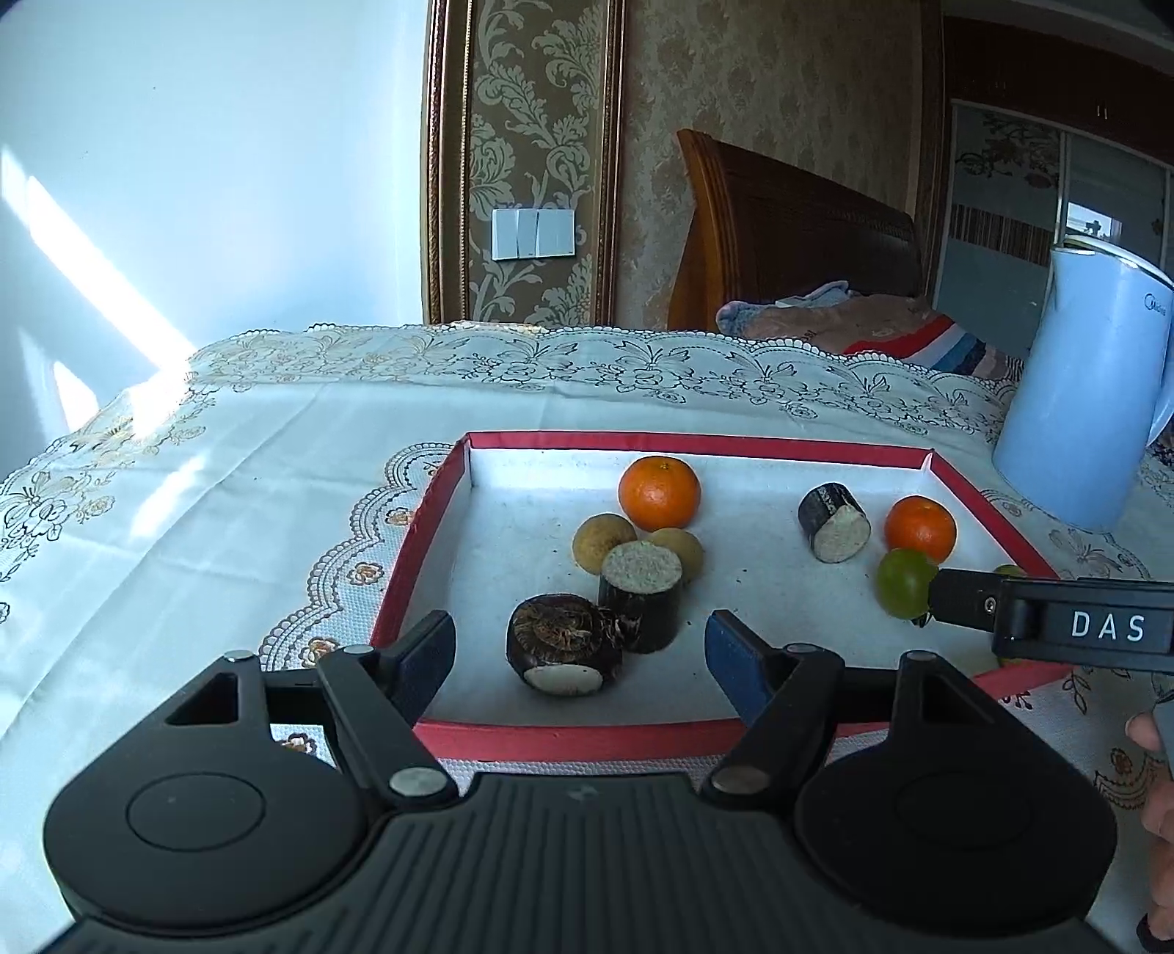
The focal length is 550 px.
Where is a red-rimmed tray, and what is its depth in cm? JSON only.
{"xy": [486, 541], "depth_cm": 27.5}
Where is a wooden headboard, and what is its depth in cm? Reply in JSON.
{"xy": [772, 230], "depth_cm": 123.6}
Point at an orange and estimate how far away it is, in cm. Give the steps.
Location: (658, 488)
Endpoints: (618, 498), (700, 487)
Apparent span = sqrt((700 - 618)**2 + (498 - 487)**2) = 83 px
True span ~ 4.3 cm
Distance from the camera = focal length * true span / apparent span = 550 * 4.3 / 83 = 28.5 cm
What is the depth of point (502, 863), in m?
0.05
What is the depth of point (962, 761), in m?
0.05
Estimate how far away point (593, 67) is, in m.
0.80
